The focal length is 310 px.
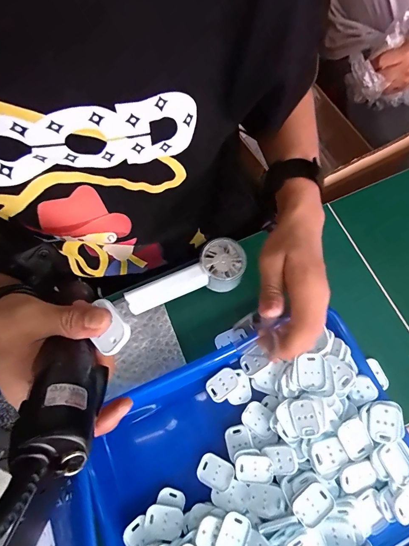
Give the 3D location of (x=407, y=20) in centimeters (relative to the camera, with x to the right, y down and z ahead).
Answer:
(37.7, -46.7, 57.4)

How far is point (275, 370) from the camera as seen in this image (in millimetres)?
360

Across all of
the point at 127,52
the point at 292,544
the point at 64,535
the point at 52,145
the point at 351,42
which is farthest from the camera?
the point at 351,42

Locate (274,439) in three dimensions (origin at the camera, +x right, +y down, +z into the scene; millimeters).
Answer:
(80, 189, 344)

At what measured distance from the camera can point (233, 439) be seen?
0.351 metres

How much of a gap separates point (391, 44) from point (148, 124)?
1.963 feet

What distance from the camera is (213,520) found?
313 mm

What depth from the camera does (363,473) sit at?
1.011 feet

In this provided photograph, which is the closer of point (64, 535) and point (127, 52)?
point (127, 52)

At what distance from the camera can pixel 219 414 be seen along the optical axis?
1.216ft

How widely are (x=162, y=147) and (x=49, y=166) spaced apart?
9.7 cm

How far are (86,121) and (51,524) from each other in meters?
0.403

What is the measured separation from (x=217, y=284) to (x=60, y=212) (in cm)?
18.7

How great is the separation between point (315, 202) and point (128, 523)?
394mm

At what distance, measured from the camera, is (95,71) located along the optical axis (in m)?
0.226

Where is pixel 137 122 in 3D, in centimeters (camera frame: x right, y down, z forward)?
(-5.1, -11.7, 25.4)

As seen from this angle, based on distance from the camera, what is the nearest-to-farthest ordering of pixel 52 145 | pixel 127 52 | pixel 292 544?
pixel 127 52 → pixel 52 145 → pixel 292 544

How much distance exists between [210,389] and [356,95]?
70.0cm

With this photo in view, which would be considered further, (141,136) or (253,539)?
(253,539)

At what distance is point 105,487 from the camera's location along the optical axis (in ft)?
1.109

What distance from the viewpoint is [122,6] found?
0.207m

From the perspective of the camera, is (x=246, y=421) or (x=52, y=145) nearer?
(x=52, y=145)

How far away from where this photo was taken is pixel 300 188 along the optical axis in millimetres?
326
